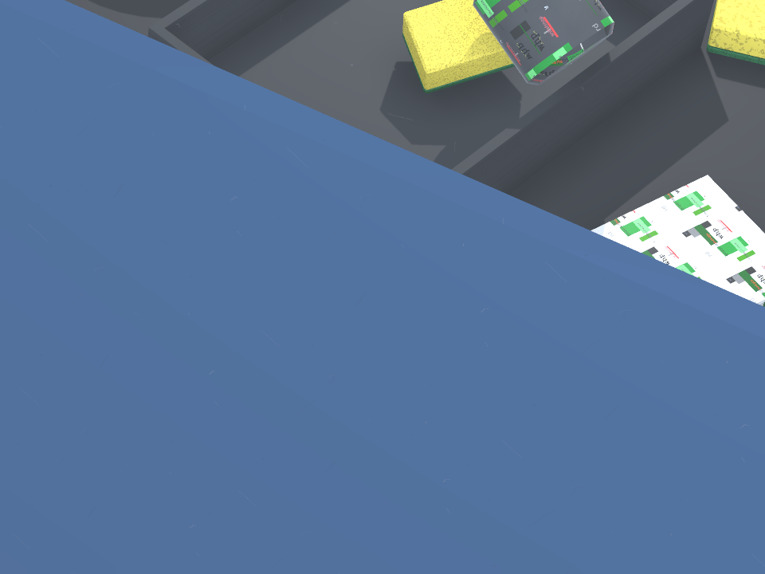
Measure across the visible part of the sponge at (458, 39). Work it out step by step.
Actual size ≈ 6.5 cm
Opposite edges: (410, 54), (489, 30)
Size in the image = √((489 − 410)² + (54 − 30)²) = 83 px
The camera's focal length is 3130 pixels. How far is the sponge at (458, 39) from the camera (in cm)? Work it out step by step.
Depth = focal length × actual size / size in the image = 3130 × 6.5 / 83 = 245.1 cm
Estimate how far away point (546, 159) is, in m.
2.421
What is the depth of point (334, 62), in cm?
247.1
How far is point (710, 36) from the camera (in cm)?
252.2
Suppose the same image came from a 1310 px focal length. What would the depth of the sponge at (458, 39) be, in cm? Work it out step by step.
Depth = focal length × actual size / size in the image = 1310 × 6.5 / 83 = 102.6 cm
